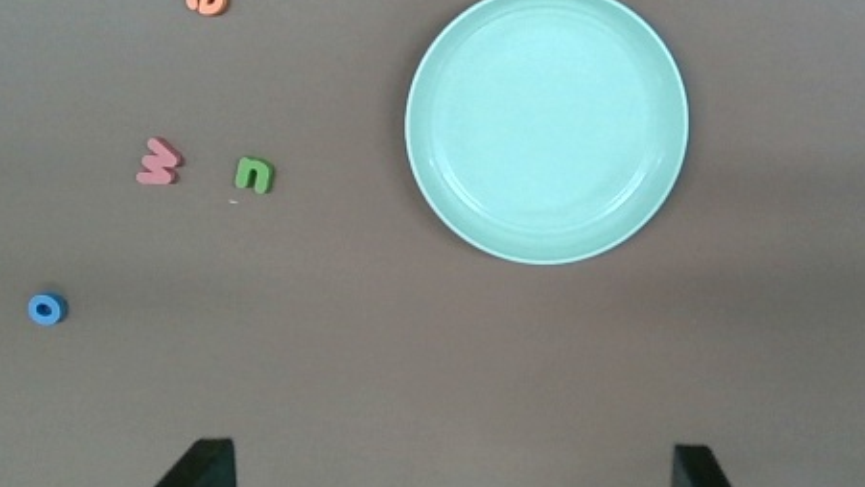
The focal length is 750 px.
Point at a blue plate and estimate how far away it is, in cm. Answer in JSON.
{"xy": [549, 102], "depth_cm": 53.6}
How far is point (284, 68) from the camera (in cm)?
53.3
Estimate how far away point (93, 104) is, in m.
0.537
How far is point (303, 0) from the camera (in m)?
0.521
